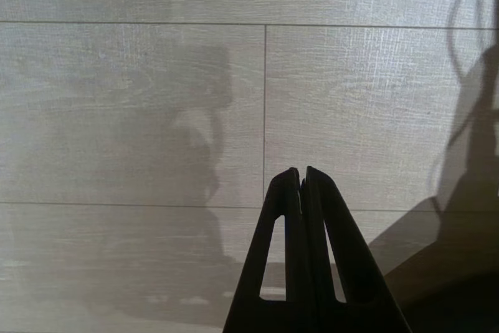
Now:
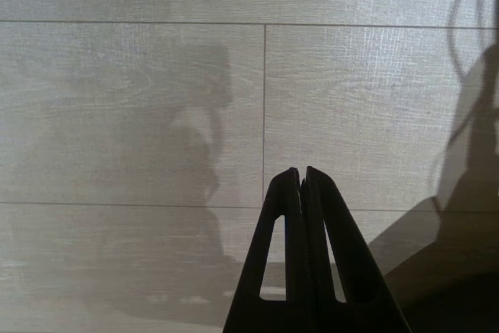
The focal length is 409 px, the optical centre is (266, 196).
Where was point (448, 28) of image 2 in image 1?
[448, 28]
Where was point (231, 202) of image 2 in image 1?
[231, 203]
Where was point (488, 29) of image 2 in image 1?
[488, 30]
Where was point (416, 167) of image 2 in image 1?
[416, 167]
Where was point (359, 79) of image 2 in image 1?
[359, 79]
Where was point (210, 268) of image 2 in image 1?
[210, 268]
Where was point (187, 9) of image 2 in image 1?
[188, 9]
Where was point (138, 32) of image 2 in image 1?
[139, 32]
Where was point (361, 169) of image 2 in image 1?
[361, 170]
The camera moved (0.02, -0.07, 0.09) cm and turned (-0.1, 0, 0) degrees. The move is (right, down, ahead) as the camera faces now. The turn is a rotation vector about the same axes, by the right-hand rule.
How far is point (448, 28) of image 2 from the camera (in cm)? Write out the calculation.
In image 1: (448, 28)
Lens distortion: small
With the camera's turn undone = (448, 28) rotated by (0.1, 0, 0) degrees = (448, 27)
Shift in y = 27 − 28 = -1 px, too small to triangulate
Depth ≈ 38.7 cm
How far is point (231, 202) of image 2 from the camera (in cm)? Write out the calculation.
In image 1: (231, 203)
Lens distortion: small
With the camera's turn undone = (231, 203) rotated by (0.1, 0, 0) degrees = (231, 202)
Shift in x = 231 − 231 = 0 px, too small to triangulate
Depth ≈ 46.7 cm
